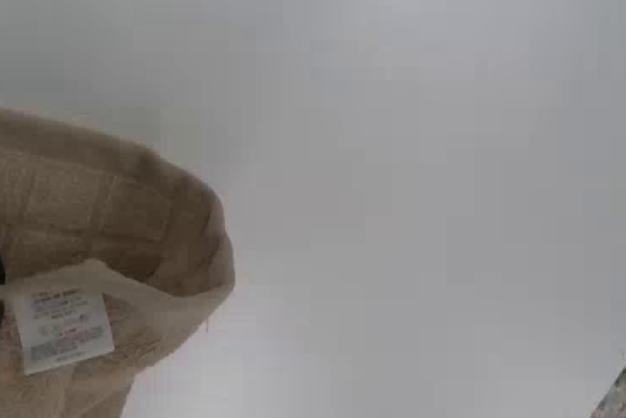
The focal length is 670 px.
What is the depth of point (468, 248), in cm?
37.2
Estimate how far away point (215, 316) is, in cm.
31.8
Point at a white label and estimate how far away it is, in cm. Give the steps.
Location: (63, 333)
Endpoints: (19, 337), (105, 316)
Size in pixels = √((105 − 19)² + (337 − 316)²) = 89 px
Actual size ≈ 3.4 cm
Depth = focal length × actual size ÷ size in pixels = 670 × 3.4 ÷ 89 = 25.6 cm
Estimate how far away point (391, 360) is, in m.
0.393
